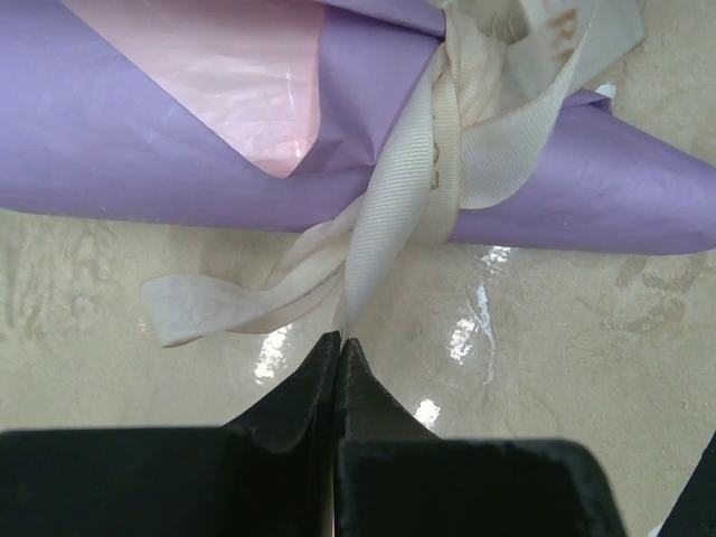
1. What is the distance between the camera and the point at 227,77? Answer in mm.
114 mm.
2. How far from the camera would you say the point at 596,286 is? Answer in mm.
188 mm.
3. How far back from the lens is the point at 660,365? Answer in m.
0.192 m.
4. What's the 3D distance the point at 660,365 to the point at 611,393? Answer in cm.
2.4 cm.
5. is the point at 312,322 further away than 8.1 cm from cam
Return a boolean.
True
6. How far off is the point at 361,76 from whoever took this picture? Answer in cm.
11.7 cm.
